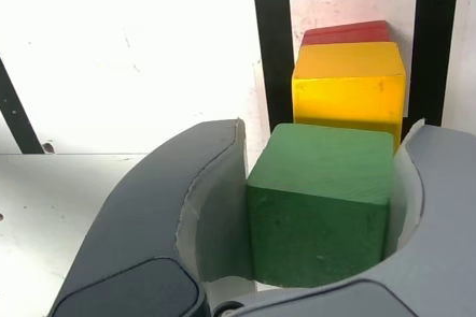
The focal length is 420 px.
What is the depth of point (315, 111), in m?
0.158
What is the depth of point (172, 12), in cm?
23.0
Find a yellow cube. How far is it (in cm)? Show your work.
Pixel: (349, 86)
Opposite edges: (292, 87), (404, 96)
Apparent size = sqrt((404 - 292)^2 + (96 - 87)^2) = 112 px
Actual size ≈ 4.0 cm
Distance from the camera = focal length * actual size / apparent size = 420 * 4.0 / 112 = 15.0 cm
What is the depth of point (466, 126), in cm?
23.2
